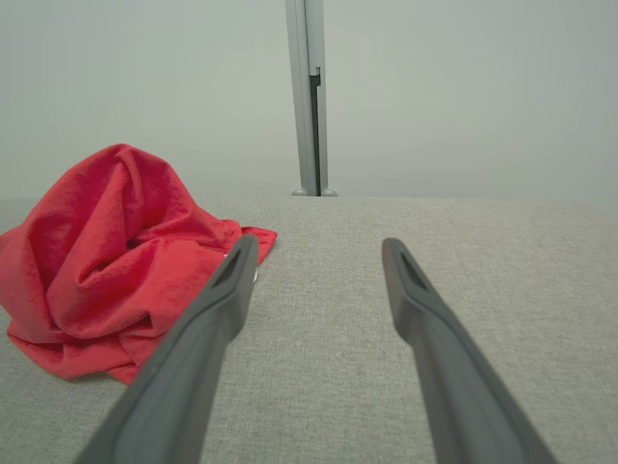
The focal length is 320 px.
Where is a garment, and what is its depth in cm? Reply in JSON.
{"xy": [109, 258], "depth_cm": 19.1}
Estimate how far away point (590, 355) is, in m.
0.201
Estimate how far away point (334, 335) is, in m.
0.219
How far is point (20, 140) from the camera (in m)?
0.768
